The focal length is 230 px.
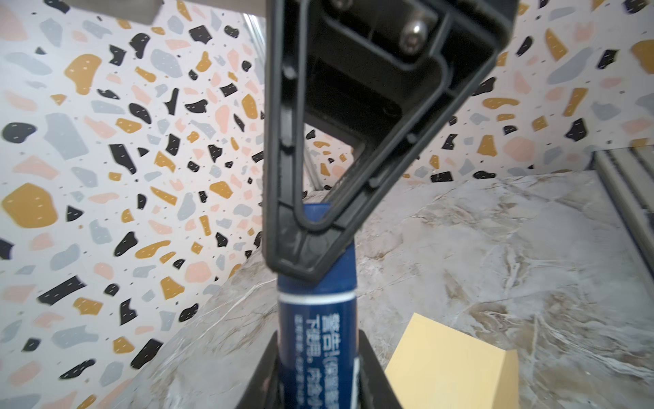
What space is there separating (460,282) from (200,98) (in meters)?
0.673

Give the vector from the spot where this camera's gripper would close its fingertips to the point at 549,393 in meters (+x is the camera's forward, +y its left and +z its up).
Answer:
(0.133, -0.227, -0.114)

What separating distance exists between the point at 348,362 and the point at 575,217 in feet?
1.657

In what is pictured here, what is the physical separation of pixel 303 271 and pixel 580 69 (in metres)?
0.657

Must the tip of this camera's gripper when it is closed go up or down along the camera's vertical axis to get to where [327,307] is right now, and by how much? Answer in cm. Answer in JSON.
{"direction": "up", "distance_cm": 2.7}

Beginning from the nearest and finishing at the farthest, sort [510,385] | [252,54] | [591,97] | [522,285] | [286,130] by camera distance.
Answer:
[286,130] < [510,385] < [522,285] < [591,97] < [252,54]

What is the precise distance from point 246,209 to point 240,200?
3.0 cm

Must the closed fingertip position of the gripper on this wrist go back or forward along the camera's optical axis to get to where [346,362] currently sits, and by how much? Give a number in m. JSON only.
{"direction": "back", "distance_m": 0.028}

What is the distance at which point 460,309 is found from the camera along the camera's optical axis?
0.323 meters

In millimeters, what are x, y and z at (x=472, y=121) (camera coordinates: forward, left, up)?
(549, -361, 212)

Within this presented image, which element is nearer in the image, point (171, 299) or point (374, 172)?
point (374, 172)

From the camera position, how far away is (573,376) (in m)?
0.230

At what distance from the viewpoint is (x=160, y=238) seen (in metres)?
0.508

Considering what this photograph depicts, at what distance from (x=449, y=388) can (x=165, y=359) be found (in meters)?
0.506

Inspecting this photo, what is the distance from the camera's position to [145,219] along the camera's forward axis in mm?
487

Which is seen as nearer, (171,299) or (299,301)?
(299,301)

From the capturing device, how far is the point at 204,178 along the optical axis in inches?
22.91

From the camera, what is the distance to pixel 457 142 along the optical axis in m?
0.590

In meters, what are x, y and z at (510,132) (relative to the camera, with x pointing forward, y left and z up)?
(0.524, -0.430, 0.179)

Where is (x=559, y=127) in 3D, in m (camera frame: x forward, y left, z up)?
(0.478, -0.495, 0.173)

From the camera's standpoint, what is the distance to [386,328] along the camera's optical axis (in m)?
0.341

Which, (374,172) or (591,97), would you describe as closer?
(374,172)

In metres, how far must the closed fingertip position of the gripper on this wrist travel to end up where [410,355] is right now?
0.265

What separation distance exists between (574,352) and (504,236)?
0.185 metres

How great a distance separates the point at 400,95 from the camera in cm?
7.4

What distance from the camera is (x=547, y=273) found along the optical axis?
31.7 centimetres

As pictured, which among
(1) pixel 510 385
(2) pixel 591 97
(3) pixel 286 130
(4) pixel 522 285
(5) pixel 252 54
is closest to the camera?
(3) pixel 286 130
